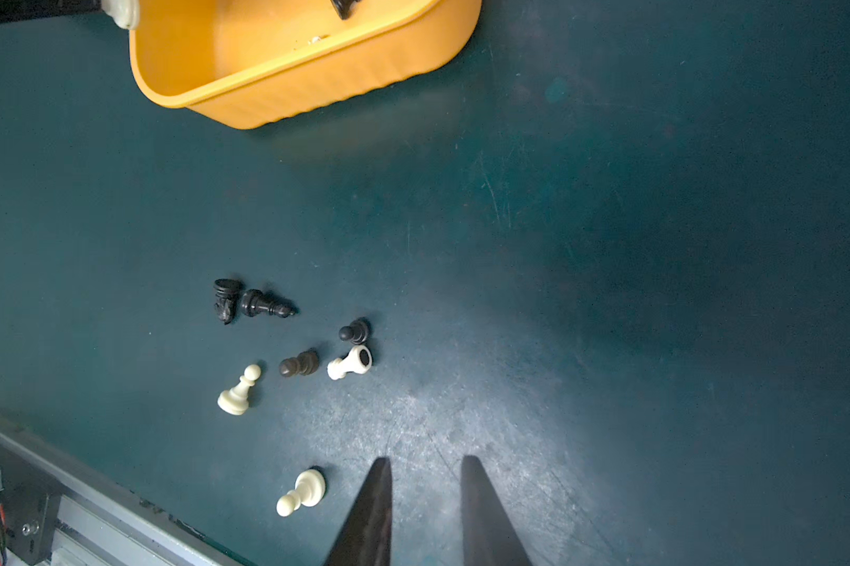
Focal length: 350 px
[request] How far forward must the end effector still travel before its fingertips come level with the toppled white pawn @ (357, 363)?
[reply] about 4.8 in
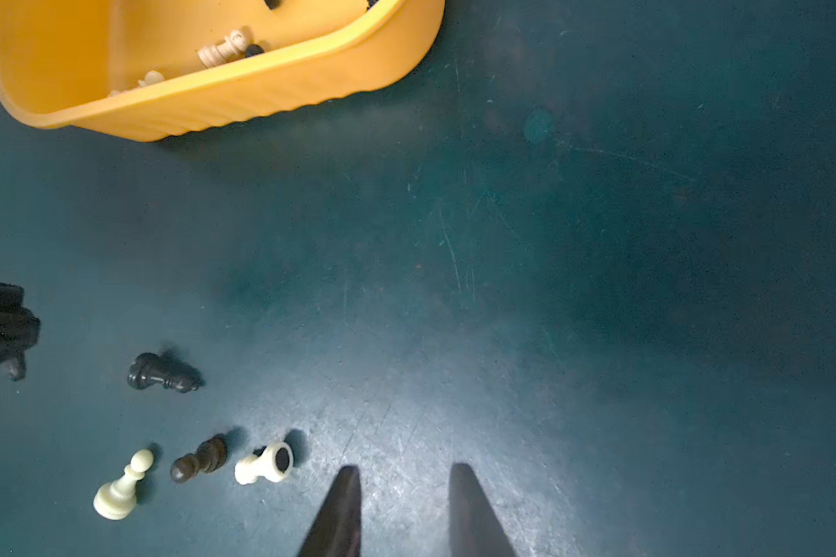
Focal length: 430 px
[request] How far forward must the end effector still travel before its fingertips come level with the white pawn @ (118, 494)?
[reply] about 3.8 in
